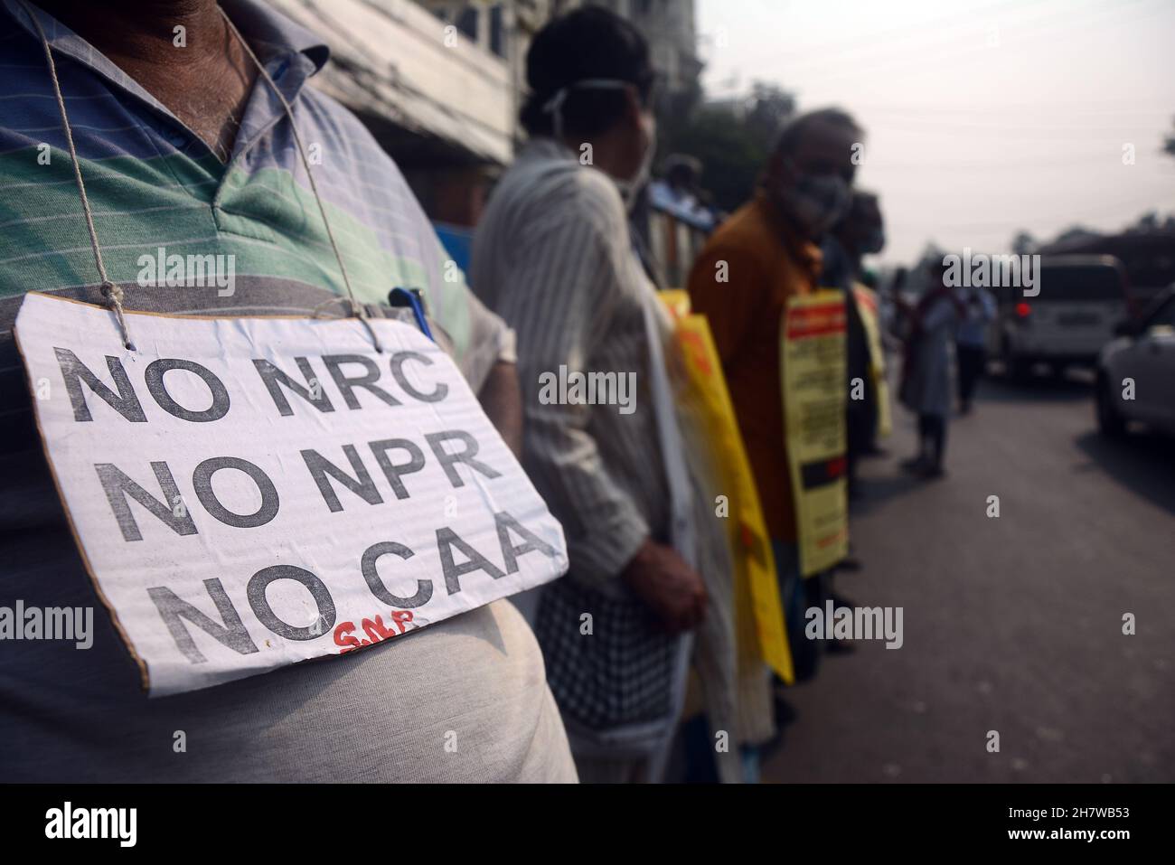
Would you say the printed face mask at [817, 201] is behind the hanging string at [314, 186], depth-wise, from the camera's view? Answer yes or no. yes
distance from camera to the white cardboard placard at [274, 486]? No need to be exact. about 0.9 meters
For this image, determine the depth of the person in gray striped kurta at [594, 443]. No need to be exact. about 1.5 meters
Note to self: check how much farther the yellow placard at [738, 495] is from the camera than point [535, 567]. No need to be exact. about 0.6 meters
i need the depth for the face mask at [606, 85]
No need to be exact. about 1.6 meters
What's the camera's distance to point [316, 742]? No need to be exact. about 0.9 meters
For this photo, is point [198, 181] or point [712, 648] closer to the camera? point [198, 181]
Report the point-to-point distance between the hanging string at [314, 186] and the white cardboard placard at [274, 486]. No need to be exact. about 0.3 meters
